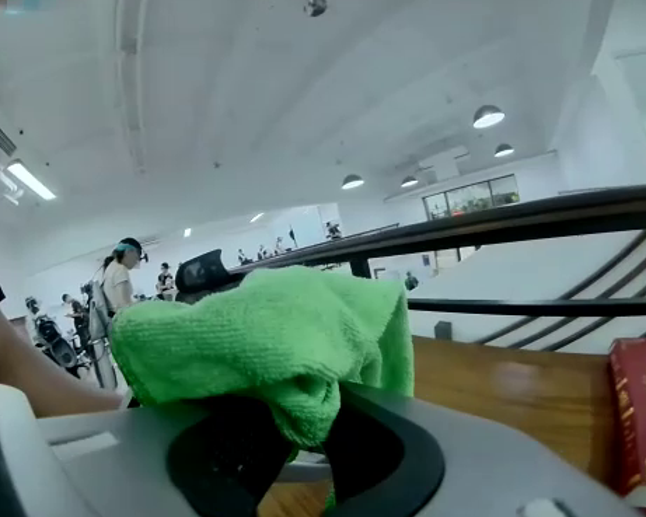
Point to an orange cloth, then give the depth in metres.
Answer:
This image doesn't seem to have an orange cloth in it.
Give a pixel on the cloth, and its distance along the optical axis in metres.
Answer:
266,339, 0.07 metres
